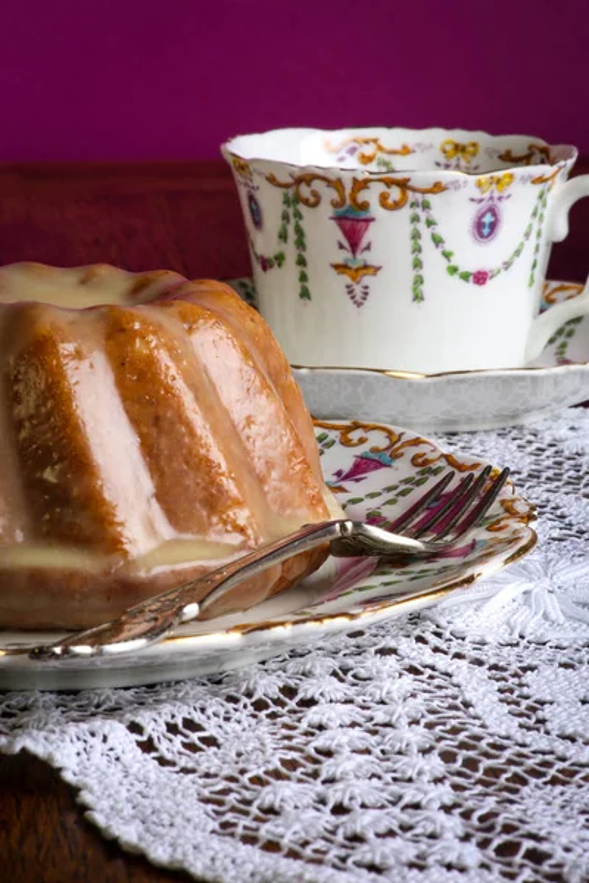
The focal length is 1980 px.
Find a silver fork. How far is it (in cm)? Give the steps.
Position in the image: (342, 542)
Endpoints: (33, 657), (505, 480)
Size in pixels = √((505 − 33)² + (657 − 480)²) = 504 px
Actual size ≈ 13.5 cm
Distance from the camera = focal length × actual size / size in pixels = 1980 × 13.5 / 504 = 53.0 cm
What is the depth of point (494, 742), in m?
0.49
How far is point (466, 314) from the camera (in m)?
0.72
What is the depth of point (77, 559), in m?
0.52
